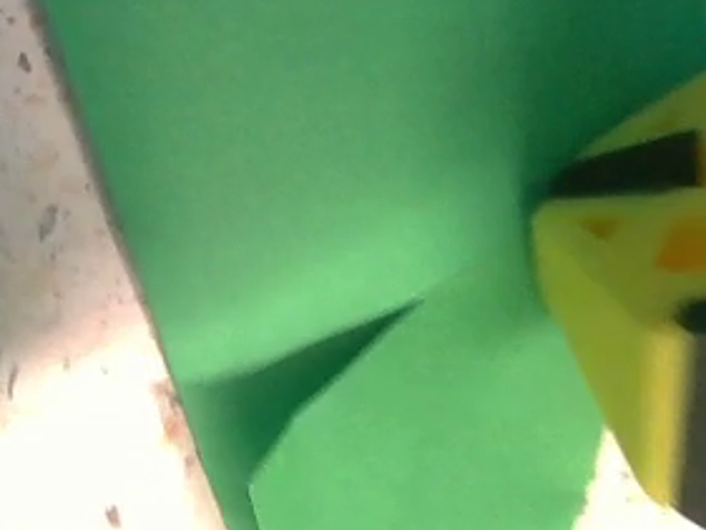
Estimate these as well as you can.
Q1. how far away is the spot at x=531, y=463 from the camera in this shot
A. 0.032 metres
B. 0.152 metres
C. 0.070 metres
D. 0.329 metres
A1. B

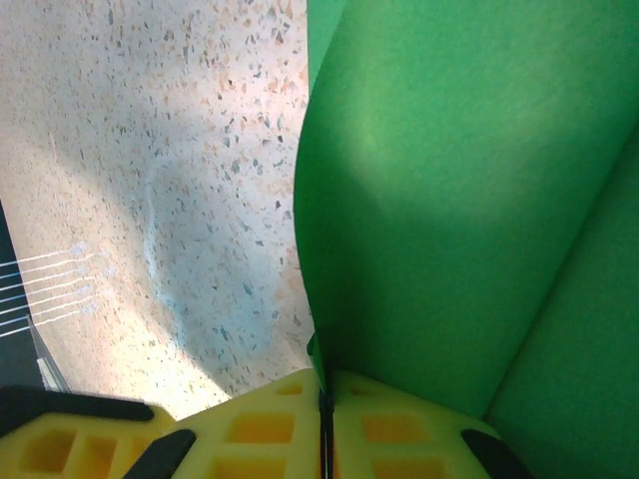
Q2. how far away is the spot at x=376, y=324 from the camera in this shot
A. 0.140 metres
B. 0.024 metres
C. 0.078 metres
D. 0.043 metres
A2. C

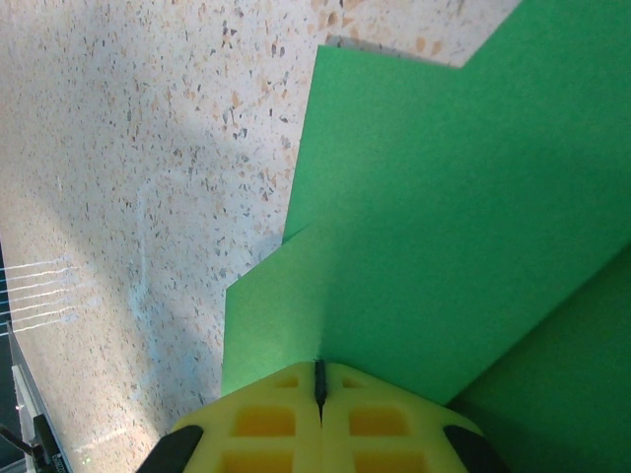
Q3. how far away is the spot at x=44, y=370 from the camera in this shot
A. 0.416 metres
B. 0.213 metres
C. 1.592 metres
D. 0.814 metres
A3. A

